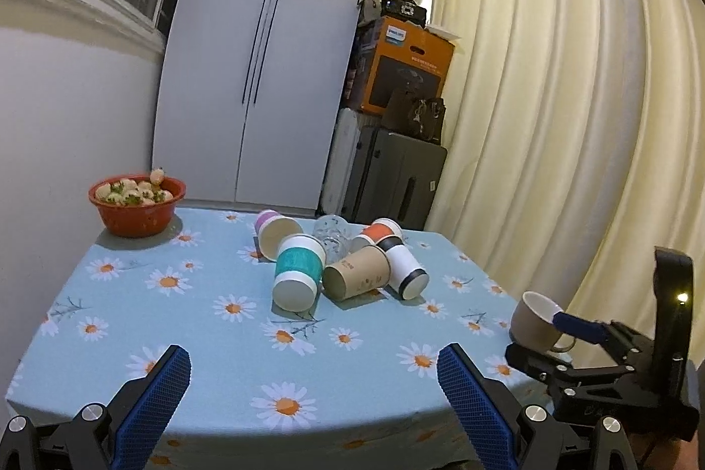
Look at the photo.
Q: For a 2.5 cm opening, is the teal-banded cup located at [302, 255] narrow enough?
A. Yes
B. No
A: B
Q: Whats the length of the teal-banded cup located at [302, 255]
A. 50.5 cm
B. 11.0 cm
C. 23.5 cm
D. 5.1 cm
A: B
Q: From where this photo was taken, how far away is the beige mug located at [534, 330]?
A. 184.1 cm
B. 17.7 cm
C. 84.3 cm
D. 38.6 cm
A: D
